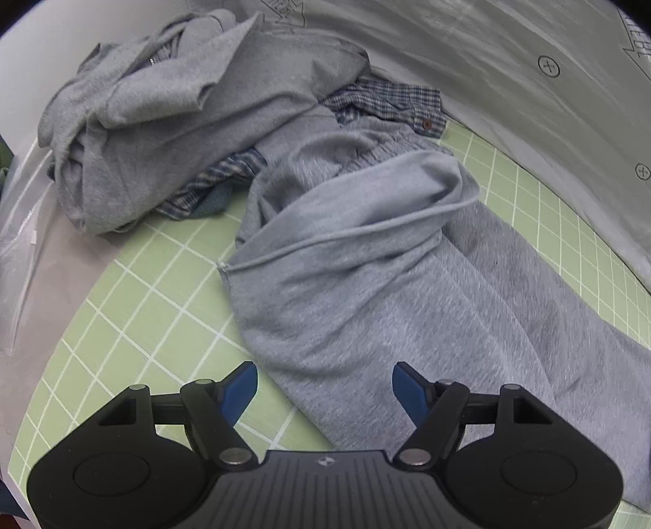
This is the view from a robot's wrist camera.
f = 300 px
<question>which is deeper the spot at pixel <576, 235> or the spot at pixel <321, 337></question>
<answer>the spot at pixel <576, 235></answer>
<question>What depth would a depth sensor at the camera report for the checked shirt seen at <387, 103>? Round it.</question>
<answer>31cm</answer>
